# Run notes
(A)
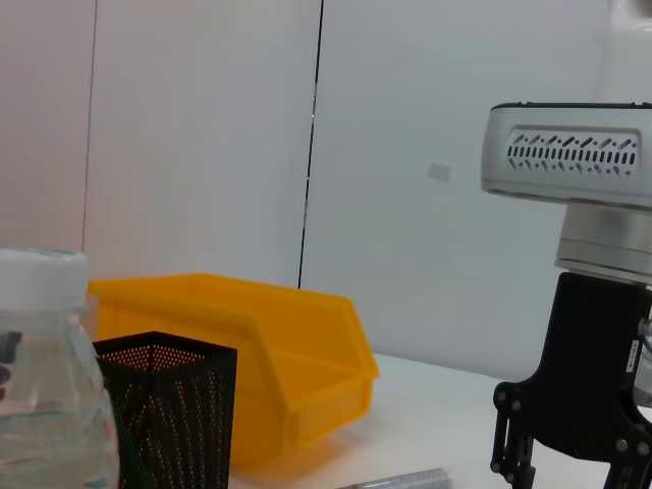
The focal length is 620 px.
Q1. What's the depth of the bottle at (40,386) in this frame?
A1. 20 cm

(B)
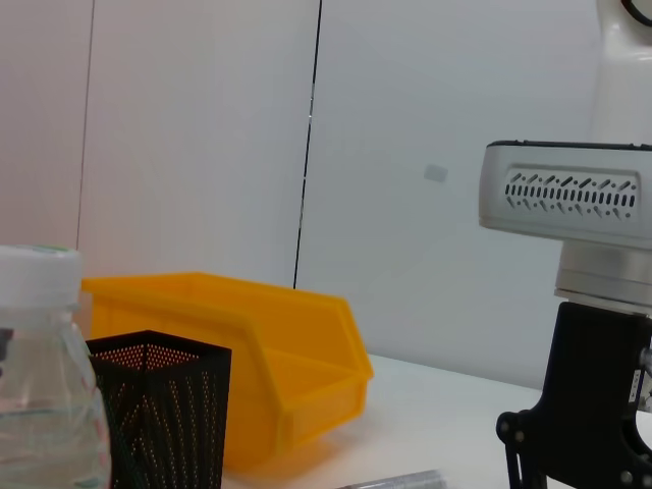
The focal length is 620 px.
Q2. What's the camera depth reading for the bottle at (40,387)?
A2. 20 cm

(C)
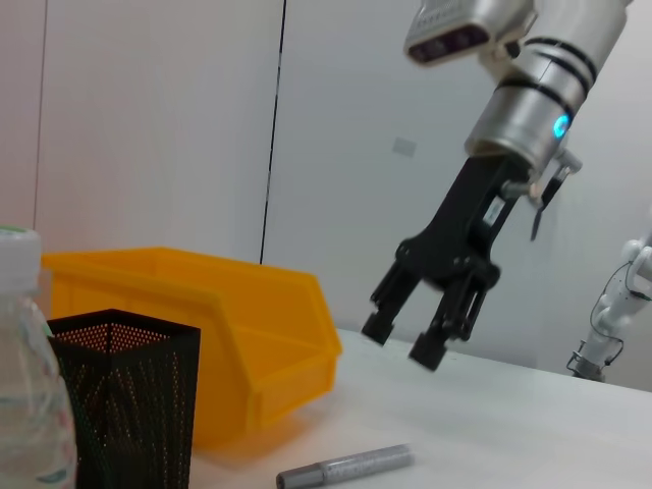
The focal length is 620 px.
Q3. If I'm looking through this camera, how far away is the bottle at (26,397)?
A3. 19 cm

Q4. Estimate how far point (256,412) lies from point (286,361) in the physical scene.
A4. 12 cm

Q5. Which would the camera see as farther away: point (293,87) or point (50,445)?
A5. point (293,87)

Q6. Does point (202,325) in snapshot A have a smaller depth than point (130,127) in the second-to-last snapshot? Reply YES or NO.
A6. YES

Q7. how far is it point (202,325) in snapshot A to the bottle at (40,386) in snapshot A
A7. 26 cm

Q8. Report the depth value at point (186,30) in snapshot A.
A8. 67 cm

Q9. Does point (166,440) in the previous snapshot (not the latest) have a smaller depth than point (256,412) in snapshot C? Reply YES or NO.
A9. YES

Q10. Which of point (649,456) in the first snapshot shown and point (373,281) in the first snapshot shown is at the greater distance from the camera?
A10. point (373,281) in the first snapshot shown

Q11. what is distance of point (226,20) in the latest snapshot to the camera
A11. 77 cm

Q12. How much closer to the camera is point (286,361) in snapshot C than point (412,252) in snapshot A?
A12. 31 cm

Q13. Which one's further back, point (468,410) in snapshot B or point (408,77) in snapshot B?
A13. point (408,77) in snapshot B

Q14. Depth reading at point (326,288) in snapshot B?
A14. 90 cm

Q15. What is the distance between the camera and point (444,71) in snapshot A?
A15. 83 cm

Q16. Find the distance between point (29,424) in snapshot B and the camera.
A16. 19 cm

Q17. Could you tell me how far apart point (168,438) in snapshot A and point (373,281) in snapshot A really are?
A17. 57 cm

